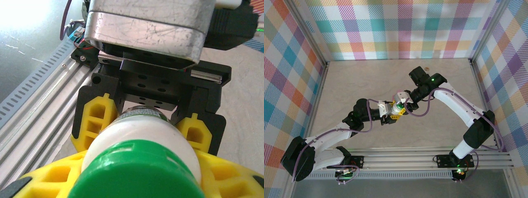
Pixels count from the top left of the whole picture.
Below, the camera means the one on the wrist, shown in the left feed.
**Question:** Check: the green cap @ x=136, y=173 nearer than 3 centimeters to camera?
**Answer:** No

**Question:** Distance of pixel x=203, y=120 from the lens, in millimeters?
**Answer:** 105 millimeters.

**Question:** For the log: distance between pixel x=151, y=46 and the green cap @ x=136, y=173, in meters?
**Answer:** I'd say 0.048 meters.

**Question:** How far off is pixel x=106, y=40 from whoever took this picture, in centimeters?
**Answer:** Close to 6.9 centimeters.

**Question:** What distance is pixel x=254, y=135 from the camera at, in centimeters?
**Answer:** About 38.9 centimeters from the camera.

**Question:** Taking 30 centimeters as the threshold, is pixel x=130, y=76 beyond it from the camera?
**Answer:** No

